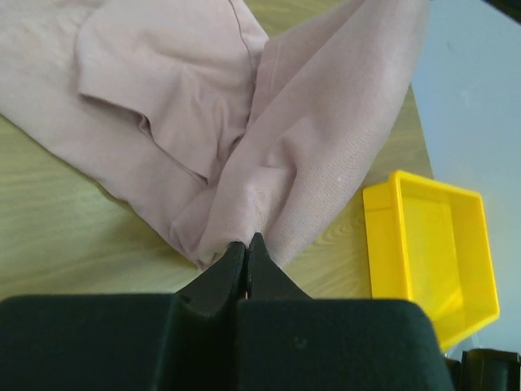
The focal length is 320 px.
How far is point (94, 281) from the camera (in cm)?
22.5
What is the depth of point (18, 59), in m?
0.215
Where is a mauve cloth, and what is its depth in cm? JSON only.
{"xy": [230, 133], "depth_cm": 30.2}
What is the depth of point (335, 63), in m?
0.171
